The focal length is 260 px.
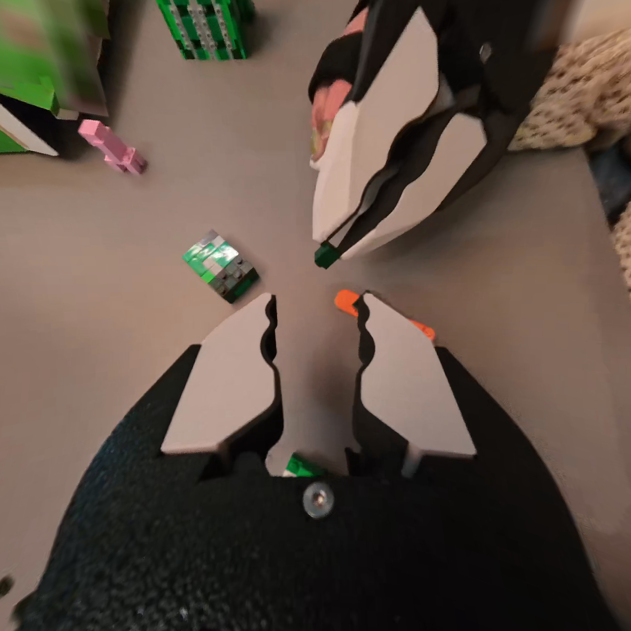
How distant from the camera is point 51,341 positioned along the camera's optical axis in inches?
8.25

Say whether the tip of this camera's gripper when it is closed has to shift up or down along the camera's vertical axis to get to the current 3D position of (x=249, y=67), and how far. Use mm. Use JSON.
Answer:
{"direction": "up", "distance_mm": 233}

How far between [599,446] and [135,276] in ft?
1.147

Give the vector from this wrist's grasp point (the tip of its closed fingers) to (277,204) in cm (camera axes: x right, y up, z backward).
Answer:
(-3.2, 8.4, -8.0)

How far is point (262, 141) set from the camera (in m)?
0.239

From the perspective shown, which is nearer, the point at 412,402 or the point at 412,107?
the point at 412,402

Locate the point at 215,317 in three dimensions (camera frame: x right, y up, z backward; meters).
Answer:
(-0.077, -0.002, -0.205)

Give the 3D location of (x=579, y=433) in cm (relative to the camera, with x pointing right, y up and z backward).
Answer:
(16.9, -7.6, -16.9)

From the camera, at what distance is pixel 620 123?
0.210 m

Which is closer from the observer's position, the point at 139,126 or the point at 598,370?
the point at 598,370

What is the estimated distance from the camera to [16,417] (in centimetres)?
19.8

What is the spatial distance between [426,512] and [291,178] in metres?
0.241

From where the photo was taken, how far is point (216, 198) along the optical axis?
0.229 metres

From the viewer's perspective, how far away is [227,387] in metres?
0.076

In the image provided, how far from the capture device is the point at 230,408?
71 mm

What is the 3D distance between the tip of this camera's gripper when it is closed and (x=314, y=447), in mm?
105

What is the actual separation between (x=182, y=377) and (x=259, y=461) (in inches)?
1.48

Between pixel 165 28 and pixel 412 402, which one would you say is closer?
pixel 412 402

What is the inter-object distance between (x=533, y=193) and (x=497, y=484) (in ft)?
0.800

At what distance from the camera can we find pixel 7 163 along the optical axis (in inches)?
9.92

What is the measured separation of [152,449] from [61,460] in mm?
205

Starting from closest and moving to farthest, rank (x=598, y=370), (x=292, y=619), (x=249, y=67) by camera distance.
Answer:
(x=292, y=619) → (x=598, y=370) → (x=249, y=67)

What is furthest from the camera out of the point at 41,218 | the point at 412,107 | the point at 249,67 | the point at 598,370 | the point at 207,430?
the point at 249,67

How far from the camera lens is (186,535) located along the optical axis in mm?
45

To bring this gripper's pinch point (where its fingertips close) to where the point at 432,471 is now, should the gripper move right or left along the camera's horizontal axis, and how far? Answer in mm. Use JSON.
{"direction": "right", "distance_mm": 25}

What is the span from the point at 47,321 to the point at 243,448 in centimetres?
24.8

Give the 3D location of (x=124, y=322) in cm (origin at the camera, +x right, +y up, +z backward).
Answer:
(-15.1, -0.6, -20.9)
